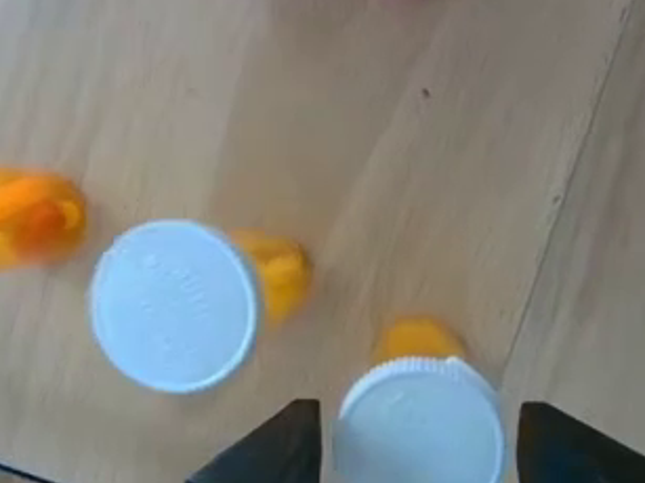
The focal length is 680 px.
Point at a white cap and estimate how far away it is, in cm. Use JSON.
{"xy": [419, 439], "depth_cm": 9.8}
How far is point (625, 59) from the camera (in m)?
0.288
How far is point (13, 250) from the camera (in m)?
0.147
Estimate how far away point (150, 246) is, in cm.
10.4
